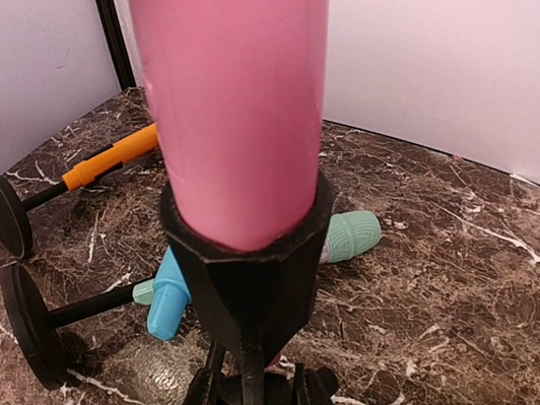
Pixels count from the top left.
### Taking pixel (395, 39) as the closer one, how much farther is pixel (69, 64) in cm? No need to be exact. Leave out the unit.
20

### Which one's further back, pixel (403, 392) or pixel (527, 12)?
pixel (527, 12)

### depth of pixel (412, 350)
Use cm. No need to be exact. Leave out the unit.
26

